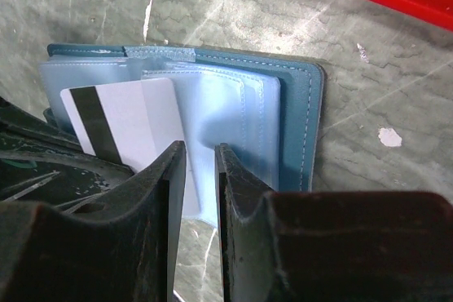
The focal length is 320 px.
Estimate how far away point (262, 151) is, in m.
0.131
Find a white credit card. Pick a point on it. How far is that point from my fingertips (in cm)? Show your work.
Where the fingertips would meet: at (206, 145), depth ≈ 14.9 cm
White credit card: at (126, 122), depth ≈ 15.8 cm
Forward = object depth - fingertip depth = 15.8 - 14.9 = 0.9 cm
Right of the fingertips ≈ -3.9 cm
Down from the fingertips ≈ -1.0 cm
Distance = √(forward² + right² + down²) = √(0.9² + (-3.9)² + (-1.0)²) = 4.1 cm
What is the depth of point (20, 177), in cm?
16.5
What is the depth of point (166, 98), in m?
0.151
